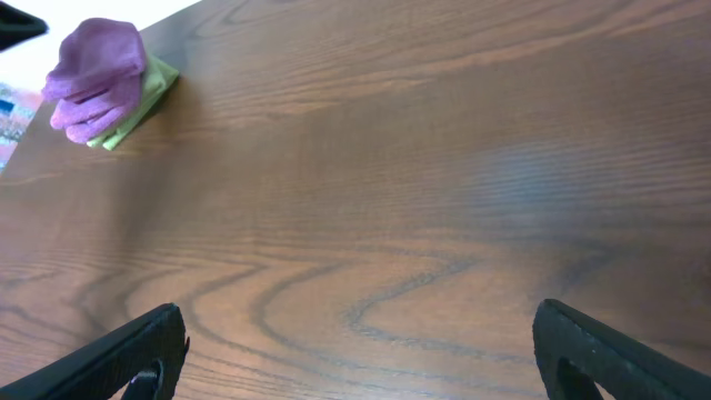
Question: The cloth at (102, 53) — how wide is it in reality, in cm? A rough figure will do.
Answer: ~14 cm

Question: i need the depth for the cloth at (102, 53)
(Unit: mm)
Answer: ~537 mm

